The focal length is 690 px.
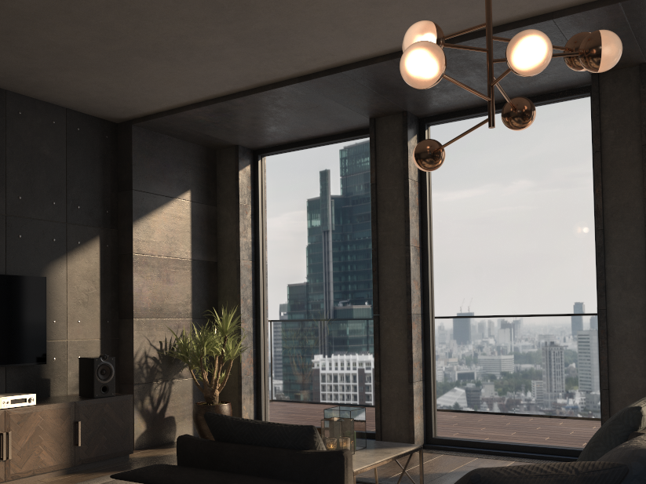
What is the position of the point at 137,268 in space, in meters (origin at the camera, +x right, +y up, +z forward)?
(-1.72, -0.25, 6.38)

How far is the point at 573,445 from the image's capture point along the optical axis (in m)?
5.56

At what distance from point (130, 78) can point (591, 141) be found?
12.1ft

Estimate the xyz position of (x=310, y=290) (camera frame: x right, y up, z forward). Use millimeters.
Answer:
(-129, -496, 7020)

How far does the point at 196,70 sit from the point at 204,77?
16cm

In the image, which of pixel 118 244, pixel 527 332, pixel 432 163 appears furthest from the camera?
pixel 118 244

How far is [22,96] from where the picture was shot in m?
5.73

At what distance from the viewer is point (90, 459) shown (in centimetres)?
532

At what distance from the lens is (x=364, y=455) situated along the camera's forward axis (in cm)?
415

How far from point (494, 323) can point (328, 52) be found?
8.78ft

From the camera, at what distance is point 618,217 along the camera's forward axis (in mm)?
5323

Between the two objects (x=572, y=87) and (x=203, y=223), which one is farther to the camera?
(x=203, y=223)

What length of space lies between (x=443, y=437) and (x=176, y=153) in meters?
3.76

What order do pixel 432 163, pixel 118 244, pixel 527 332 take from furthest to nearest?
pixel 118 244 > pixel 527 332 > pixel 432 163

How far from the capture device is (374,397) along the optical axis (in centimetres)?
653

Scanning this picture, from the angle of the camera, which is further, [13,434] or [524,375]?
[524,375]

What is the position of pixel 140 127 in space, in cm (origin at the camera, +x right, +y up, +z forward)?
(-172, 108, 658)

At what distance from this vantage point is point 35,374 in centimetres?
556

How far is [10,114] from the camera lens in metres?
5.62

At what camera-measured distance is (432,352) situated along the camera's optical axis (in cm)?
627

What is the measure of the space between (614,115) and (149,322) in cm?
431

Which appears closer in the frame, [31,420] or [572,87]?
[31,420]

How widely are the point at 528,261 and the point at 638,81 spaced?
1.58 m
